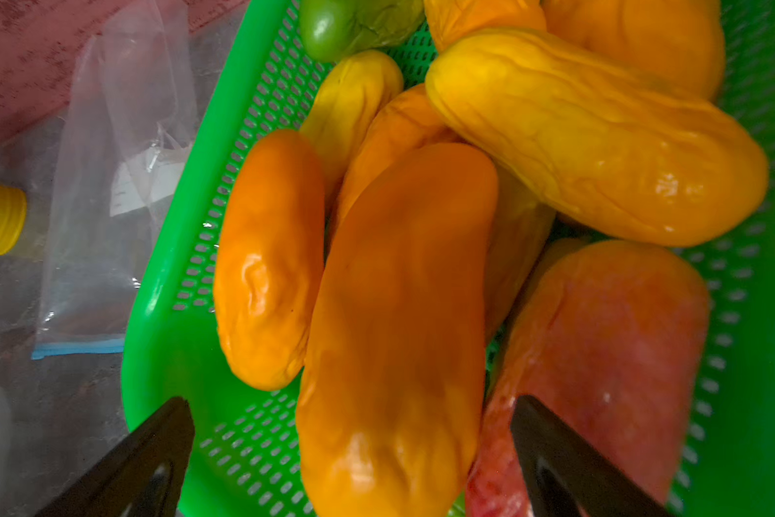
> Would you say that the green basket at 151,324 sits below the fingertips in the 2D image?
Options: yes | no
no
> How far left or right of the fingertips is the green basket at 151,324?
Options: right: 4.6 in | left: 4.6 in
left: 4.6 in
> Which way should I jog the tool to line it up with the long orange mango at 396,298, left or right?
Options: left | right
right
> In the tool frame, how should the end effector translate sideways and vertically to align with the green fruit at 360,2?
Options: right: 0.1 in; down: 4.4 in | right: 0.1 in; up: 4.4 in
right: 0.1 in; up: 4.4 in
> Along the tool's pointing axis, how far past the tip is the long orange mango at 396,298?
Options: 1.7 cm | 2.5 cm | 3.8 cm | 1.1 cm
3.8 cm
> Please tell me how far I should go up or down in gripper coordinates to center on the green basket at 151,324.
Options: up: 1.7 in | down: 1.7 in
down: 1.7 in
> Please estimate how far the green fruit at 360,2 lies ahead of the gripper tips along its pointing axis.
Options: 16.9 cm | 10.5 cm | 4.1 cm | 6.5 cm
16.9 cm
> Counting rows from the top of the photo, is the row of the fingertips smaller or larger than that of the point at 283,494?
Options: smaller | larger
smaller
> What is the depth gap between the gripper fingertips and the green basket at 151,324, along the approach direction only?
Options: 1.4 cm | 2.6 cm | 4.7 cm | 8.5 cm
8.5 cm
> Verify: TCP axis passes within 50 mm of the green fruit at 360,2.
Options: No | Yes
No
